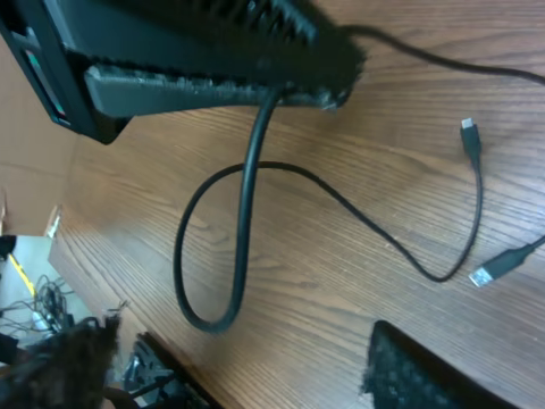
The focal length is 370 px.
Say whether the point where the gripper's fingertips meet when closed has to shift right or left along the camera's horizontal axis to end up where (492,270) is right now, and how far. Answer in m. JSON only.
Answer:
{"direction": "right", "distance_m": 0.190}

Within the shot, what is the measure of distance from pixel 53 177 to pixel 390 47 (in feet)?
2.367

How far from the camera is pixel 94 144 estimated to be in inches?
29.07

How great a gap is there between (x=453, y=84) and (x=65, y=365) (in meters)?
0.382

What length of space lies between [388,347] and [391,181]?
1.026 ft

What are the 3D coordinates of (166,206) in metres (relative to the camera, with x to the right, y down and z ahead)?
(-0.171, 0.003, 0.581)

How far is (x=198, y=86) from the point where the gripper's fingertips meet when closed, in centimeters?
7.1

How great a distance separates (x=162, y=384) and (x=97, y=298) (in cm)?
27.4

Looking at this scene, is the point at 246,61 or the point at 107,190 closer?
the point at 246,61

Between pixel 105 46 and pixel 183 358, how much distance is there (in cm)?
51.0

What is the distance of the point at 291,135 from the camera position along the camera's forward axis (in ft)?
1.491

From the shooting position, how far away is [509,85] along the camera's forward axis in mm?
329

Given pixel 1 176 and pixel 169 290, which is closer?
pixel 169 290

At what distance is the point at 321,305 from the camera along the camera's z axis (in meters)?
0.407

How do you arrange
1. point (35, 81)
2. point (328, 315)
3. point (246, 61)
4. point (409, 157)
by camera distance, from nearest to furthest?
point (246, 61) → point (35, 81) → point (409, 157) → point (328, 315)

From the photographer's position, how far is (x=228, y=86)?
0.347ft

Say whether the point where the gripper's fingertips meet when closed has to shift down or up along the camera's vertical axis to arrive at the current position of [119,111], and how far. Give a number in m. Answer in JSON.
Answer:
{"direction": "up", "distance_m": 0.064}

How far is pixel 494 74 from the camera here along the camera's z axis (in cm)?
33.7

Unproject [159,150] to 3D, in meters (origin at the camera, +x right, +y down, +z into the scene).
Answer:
(-0.191, -0.091, 0.607)

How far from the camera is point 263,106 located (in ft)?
0.362

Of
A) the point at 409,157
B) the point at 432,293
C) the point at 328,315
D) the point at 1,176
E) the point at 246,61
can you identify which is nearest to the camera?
the point at 246,61

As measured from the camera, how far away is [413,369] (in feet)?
0.240

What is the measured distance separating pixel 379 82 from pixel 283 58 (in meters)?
0.330

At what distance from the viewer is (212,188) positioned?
1.715 ft

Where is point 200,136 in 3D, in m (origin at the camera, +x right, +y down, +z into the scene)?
(-0.110, -0.102, 0.551)

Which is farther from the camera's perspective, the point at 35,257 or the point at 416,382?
the point at 35,257

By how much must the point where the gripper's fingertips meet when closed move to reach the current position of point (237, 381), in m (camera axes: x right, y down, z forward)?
(-0.036, 0.187, 0.365)
